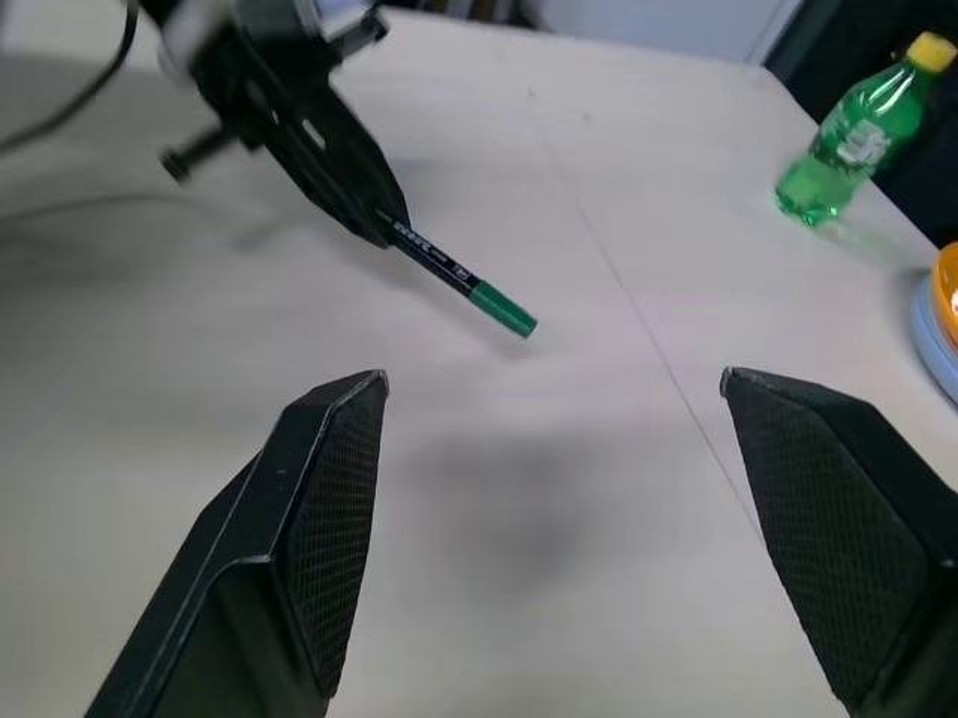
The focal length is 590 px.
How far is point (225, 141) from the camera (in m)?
0.280
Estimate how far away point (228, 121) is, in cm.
27.2
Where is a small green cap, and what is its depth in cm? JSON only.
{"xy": [487, 298], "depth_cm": 30.0}
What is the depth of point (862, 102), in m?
0.476
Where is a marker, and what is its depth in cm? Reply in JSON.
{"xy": [407, 240], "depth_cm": 29.2}
